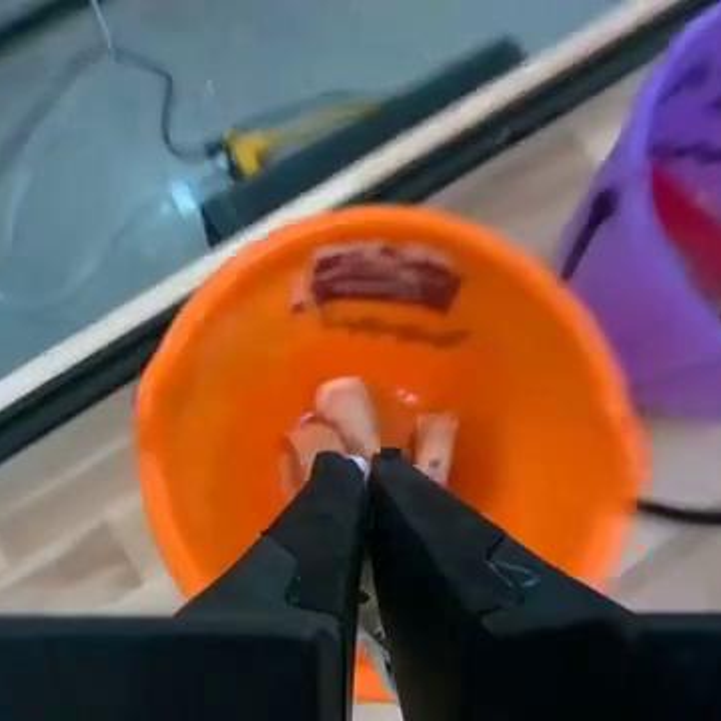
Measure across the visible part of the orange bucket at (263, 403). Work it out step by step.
Real size ~ 16.7 cm
Opposite edges: (134, 405), (626, 392)
Apparent size = sqrt((626 - 134)**2 + (405 - 392)**2) = 492 px
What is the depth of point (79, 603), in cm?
33.8
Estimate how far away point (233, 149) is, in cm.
131.6
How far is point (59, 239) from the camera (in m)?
1.309
